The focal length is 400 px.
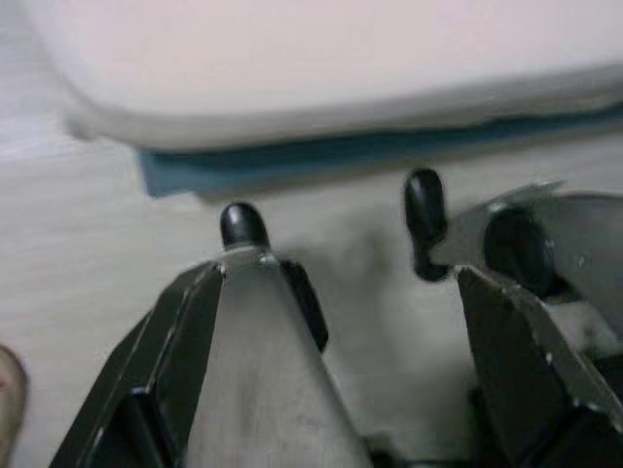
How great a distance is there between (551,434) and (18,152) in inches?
27.92

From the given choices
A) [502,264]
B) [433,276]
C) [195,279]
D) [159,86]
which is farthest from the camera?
[433,276]

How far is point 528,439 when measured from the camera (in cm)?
7.4

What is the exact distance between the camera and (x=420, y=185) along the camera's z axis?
0.615 m

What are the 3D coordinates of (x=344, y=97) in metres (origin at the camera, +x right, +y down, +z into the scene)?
(0.019, -0.090, 0.261)

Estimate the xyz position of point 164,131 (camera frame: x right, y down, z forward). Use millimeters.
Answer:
(-96, -65, 250)

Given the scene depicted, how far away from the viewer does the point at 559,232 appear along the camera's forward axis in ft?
0.970

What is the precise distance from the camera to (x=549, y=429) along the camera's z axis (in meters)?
0.070

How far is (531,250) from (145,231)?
1.730 feet

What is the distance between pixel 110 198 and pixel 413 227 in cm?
46.9

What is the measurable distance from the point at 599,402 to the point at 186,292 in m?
0.078

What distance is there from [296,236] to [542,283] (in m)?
0.399

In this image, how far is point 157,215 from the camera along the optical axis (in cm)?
60.9

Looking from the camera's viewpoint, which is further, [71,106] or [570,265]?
[570,265]

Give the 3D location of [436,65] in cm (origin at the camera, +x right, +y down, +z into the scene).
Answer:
(8.0, -11.2, 26.3)

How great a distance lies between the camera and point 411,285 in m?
0.699

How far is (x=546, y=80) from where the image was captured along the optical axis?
0.291 meters

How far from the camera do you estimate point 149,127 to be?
0.246 meters

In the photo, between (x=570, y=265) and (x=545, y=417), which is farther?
(x=570, y=265)

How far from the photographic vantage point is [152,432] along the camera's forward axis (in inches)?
2.66

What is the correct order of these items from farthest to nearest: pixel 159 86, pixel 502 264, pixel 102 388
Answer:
1. pixel 502 264
2. pixel 159 86
3. pixel 102 388

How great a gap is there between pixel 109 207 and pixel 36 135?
14.1cm
